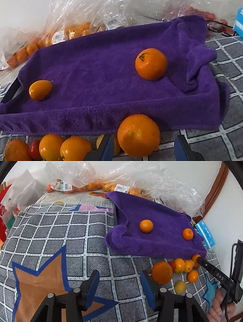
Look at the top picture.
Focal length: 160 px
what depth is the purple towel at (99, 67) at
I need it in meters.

Around 0.256 meters.

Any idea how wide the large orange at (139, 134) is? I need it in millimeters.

Around 38 millimeters.

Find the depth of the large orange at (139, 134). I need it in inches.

Around 5.2 inches.

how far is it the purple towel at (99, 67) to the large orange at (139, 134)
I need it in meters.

Around 0.165 meters.

